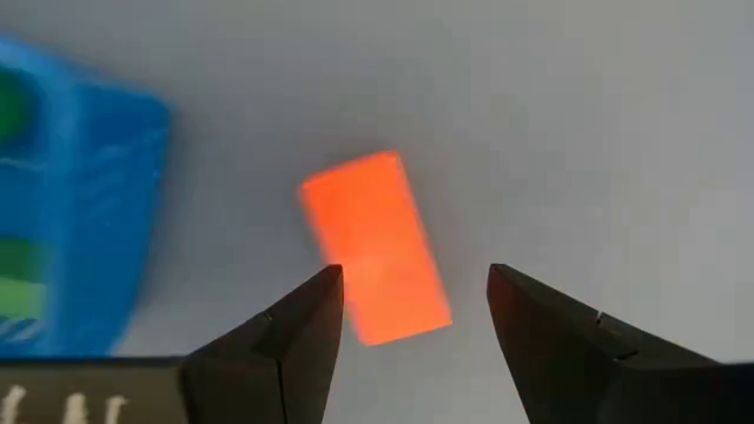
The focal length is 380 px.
forward end effector travel left to the salmon-pink block seen at (375, 247) (centimeters):
0.5
the salmon-pink block seen at (375, 247) lateral offset from jaws (centimeters):
1.1 left
in-hand camera vertical offset from the gripper axis to the salmon-pink block seen at (375, 247) (centimeters):
0.7 up
